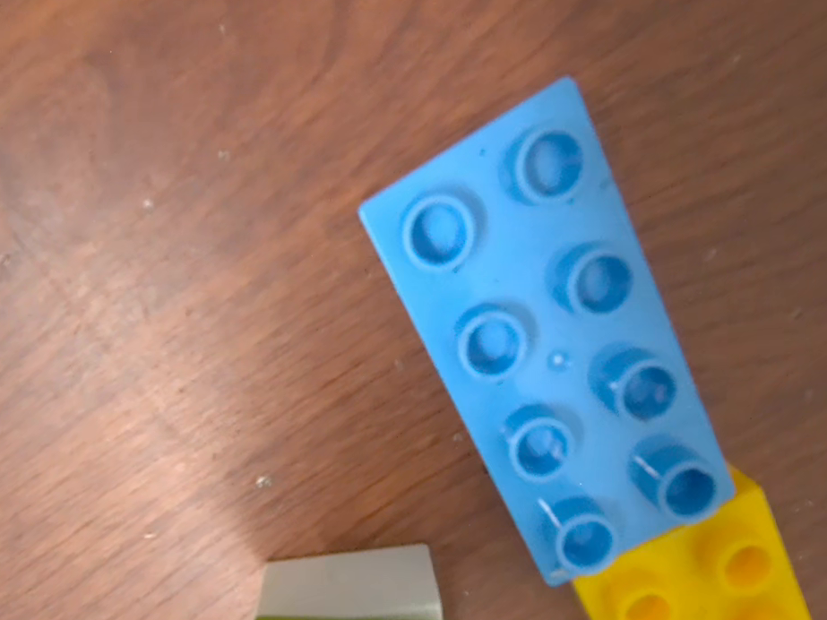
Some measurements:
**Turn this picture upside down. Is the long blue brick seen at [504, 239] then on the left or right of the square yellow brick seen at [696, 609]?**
right

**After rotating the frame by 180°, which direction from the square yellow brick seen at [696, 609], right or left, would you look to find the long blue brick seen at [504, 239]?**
right

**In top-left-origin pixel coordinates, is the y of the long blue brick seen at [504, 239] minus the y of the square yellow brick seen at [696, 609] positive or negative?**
negative

